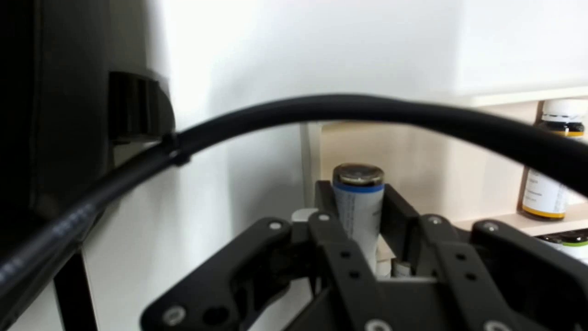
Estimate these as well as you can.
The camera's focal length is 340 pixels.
### Based on this photo, what's the distance between the lone bottle at (x=545, y=192) and the vial at (x=361, y=215)?
approximately 142 millimetres

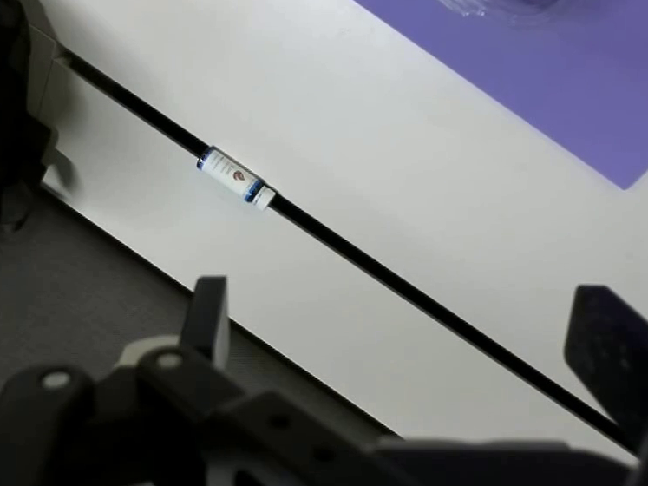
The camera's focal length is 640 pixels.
### Based on this photo, what's the distance between the spot at (x=499, y=117) and the table at (x=365, y=115)?
approximately 108 millimetres

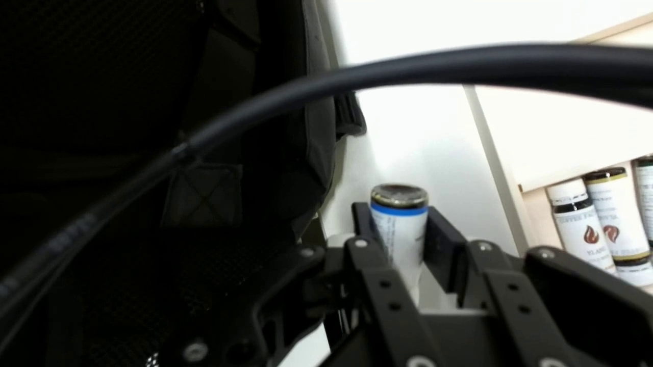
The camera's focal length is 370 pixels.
### Based on this photo, what's the distance between the black backpack at (x=280, y=168) and the spot at (x=75, y=311)?
approximately 123 millimetres

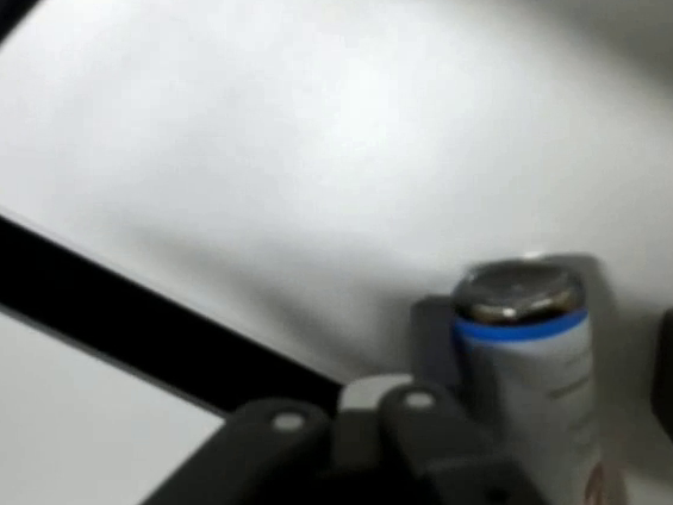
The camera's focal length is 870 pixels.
### Based on this photo, what's the distance between the small white tube at (x=536, y=392) and the spot at (x=174, y=108)?
approximately 84 millimetres

